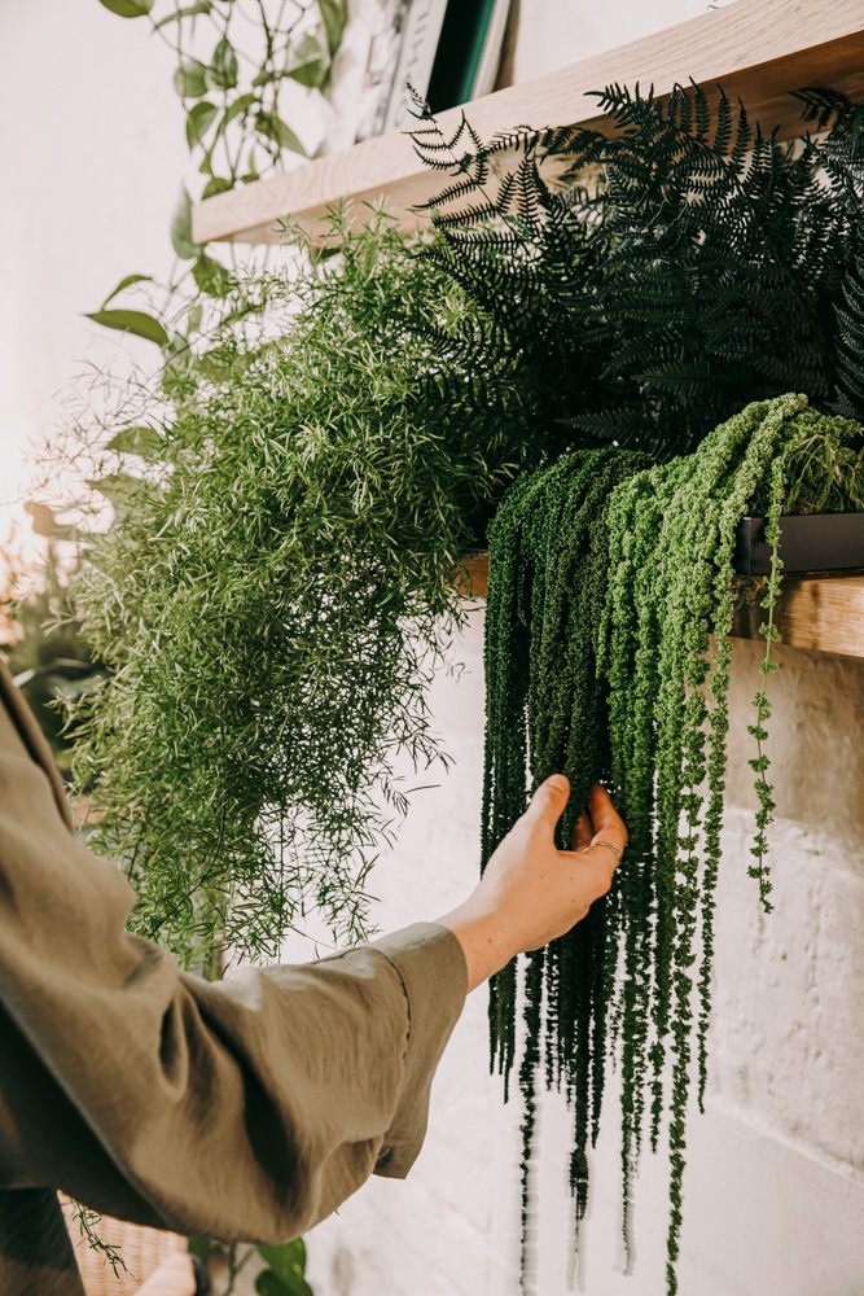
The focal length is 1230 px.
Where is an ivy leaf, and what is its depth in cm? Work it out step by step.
Position in the image: (132, 324)
Opposite edges: (87, 315), (167, 335)
Size in pixels = √((167 − 87)² + (335 − 315)²) = 82 px
Real size ≈ 7.6 cm
Depth = focal length × real size ÷ size in pixels = 1230 × 7.6 ÷ 82 = 114.0 cm
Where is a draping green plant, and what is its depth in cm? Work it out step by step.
Position in the image: (277, 590)
Opposite edges: (194, 958), (381, 217)
Size in pixels = √((381 − 194)² + (958 − 217)²) = 764 px
Real size ≈ 46.5 cm
Depth = focal length × real size ÷ size in pixels = 1230 × 46.5 ÷ 764 = 74.9 cm
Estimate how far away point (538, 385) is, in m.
0.680
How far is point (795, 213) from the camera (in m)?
0.605
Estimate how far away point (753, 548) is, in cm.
51.6
